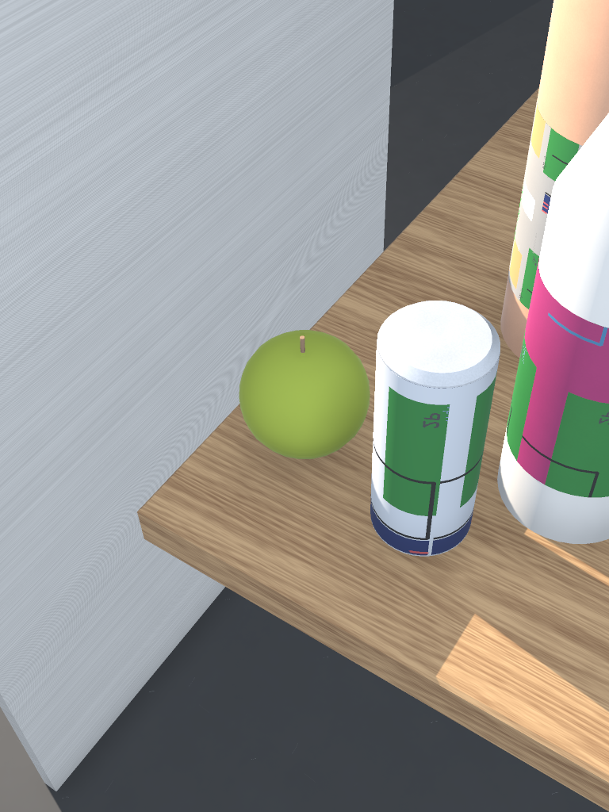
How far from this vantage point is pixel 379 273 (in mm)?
653

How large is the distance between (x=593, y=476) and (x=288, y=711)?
0.912 metres

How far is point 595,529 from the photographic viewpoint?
1.624 feet

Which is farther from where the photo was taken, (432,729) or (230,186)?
(432,729)

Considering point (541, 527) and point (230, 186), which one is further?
point (230, 186)

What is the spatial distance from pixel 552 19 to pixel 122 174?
47.3 centimetres

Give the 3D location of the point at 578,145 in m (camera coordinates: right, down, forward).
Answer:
(0.134, -0.127, 0.476)

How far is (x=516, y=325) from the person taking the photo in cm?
58.4

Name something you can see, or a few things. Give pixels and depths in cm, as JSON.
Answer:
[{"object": "can", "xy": [430, 423], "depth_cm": 42.1}]

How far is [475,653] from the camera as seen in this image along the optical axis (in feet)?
1.524

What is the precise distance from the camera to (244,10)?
90.1 centimetres

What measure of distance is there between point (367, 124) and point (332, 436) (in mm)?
783

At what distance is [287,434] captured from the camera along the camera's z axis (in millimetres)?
508

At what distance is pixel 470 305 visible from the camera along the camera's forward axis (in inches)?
24.75

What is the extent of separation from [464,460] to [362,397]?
0.290 ft

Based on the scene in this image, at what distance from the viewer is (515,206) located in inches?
27.47

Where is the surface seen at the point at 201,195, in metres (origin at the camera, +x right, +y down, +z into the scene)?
(-0.102, -0.207, 0.961)

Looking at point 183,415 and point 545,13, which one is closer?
point 183,415
